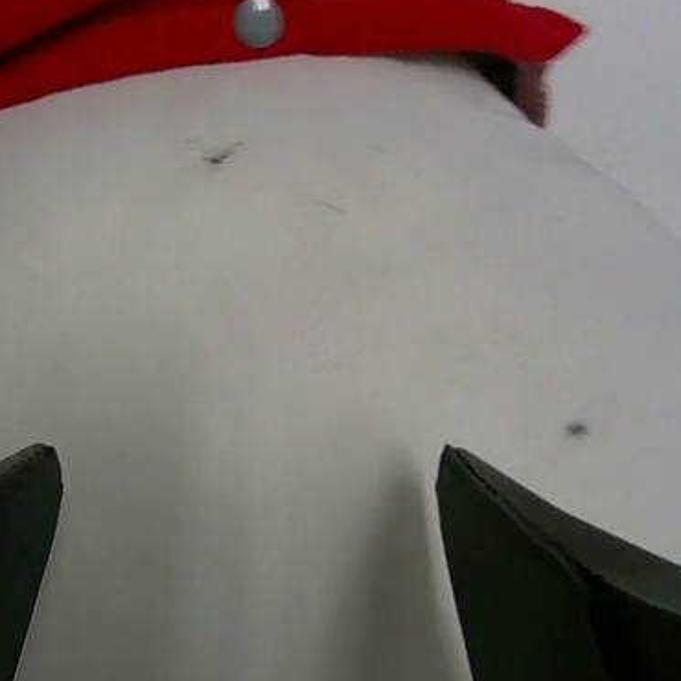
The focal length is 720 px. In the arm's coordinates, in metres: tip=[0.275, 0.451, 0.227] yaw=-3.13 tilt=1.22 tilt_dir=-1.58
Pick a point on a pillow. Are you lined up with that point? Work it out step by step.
Pillow: at (278, 354)
Spot straight below the gripper: (247, 482)
Offset right in the image ≈ 0.007 m
Offset up in the image ≈ 0.031 m
Image right, in the arm's axes = (cos(yaw), sin(yaw)) = (cos(-3.13), sin(-3.13)) = (-1.000, -0.012)
Image up, in the arm's axes = (-sin(yaw), cos(yaw)) = (0.012, -1.000)
Move = offset right × image right + offset up × image up = 0.007 × (-1.000, -0.012) + 0.031 × (0.012, -1.000) = (-0.007, -0.031) m
New position = tip + move = (0.275, 0.451) + (-0.007, -0.031) = (0.268, 0.420) m
Distance to move = √((-0.007)² + (-0.031)²) = 0.032 m
Lined up (within 0.02 m)? 0.032 ≥ 0.02, so no
